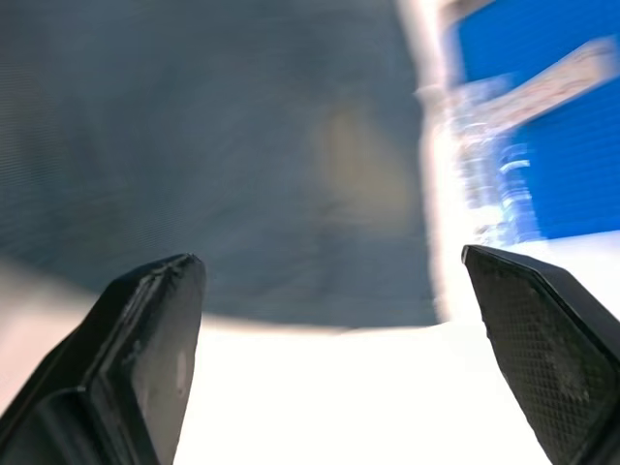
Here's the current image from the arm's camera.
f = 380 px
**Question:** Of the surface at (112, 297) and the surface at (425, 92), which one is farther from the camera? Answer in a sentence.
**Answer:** Ranking the surface at (425, 92) and the surface at (112, 297) by depth, the farther comes out as the surface at (425, 92).

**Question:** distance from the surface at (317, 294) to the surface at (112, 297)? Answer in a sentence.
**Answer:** The real-world distance between the surface at (317, 294) and the surface at (112, 297) is approximately 0.192 metres.

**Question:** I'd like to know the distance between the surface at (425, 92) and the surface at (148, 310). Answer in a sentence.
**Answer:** The Euclidean distance from the surface at (425, 92) to the surface at (148, 310) measures 0.491 metres.

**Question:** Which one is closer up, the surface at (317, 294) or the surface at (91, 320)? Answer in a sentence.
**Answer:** In the depth comparison of the surface at (317, 294) and the surface at (91, 320), the closer one is the surface at (91, 320).

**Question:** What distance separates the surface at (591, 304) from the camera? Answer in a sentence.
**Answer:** Looking through the camera, the surface at (591, 304) is about 0.064 metres away.

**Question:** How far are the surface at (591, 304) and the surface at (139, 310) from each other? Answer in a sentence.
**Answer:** The 3D distance between the surface at (591, 304) and the surface at (139, 310) comes to 0.077 metres.

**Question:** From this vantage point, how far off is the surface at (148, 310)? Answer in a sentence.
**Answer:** From where the picture was taken, the surface at (148, 310) is about 0.066 metres away.

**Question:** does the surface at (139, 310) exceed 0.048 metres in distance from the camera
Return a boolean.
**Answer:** True

